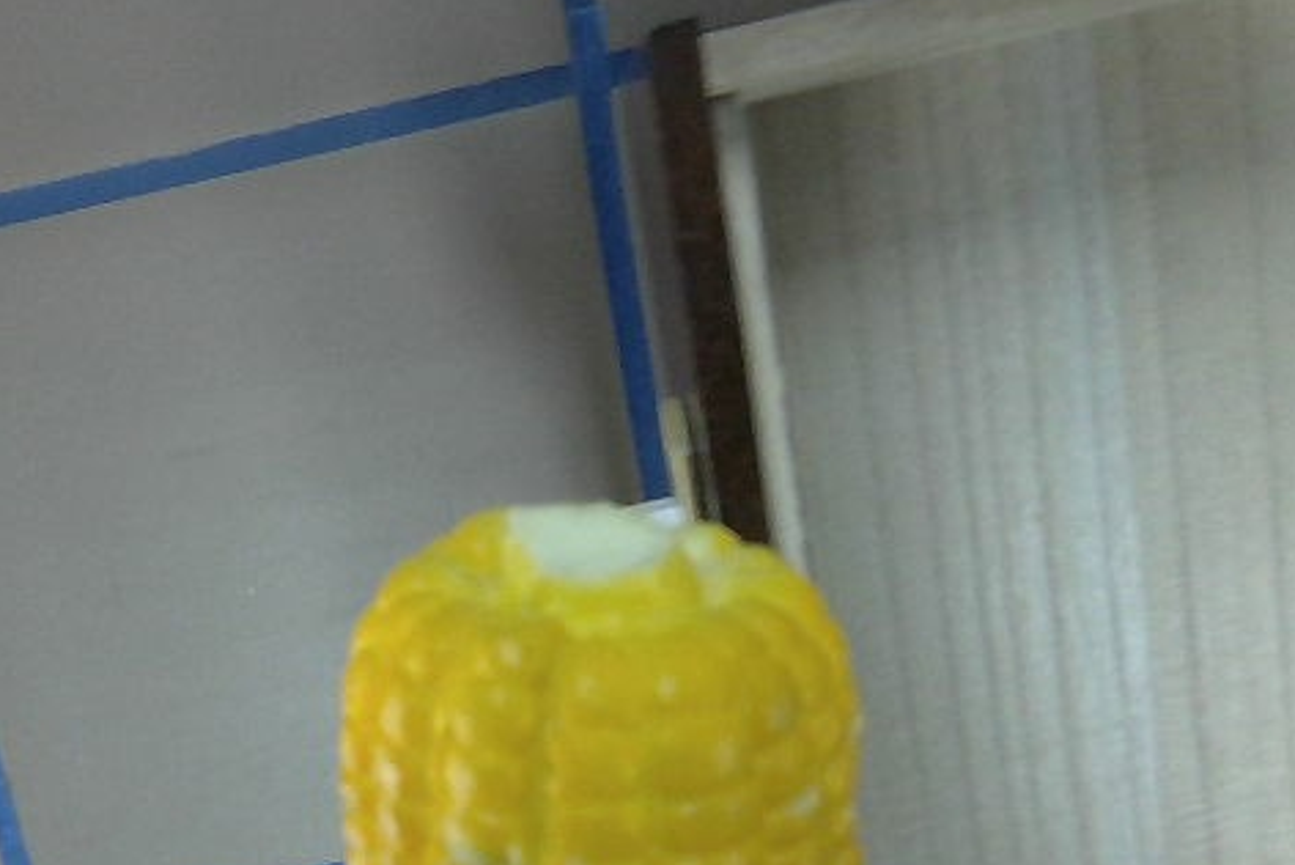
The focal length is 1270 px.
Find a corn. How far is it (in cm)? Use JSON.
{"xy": [602, 696], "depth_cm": 10.6}
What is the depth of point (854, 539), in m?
0.38
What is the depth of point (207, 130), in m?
0.39
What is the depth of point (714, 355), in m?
0.21
